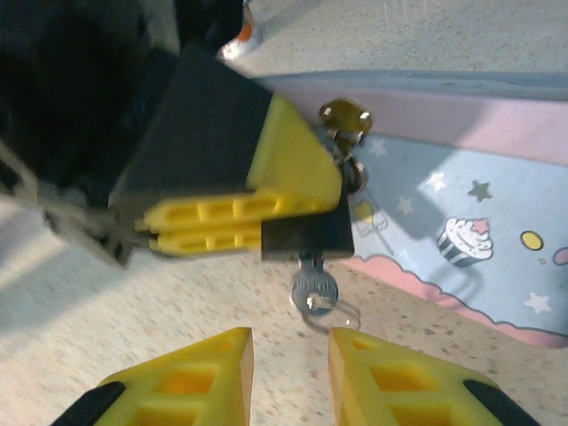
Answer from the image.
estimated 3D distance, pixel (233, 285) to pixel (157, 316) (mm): 62
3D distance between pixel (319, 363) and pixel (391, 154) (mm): 125
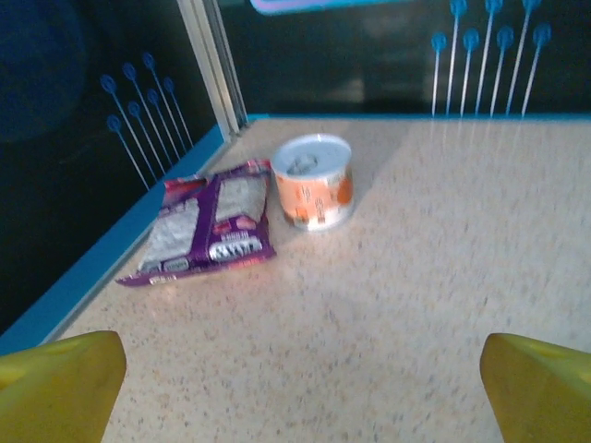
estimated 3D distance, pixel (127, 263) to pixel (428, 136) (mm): 376
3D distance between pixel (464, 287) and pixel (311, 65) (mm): 393
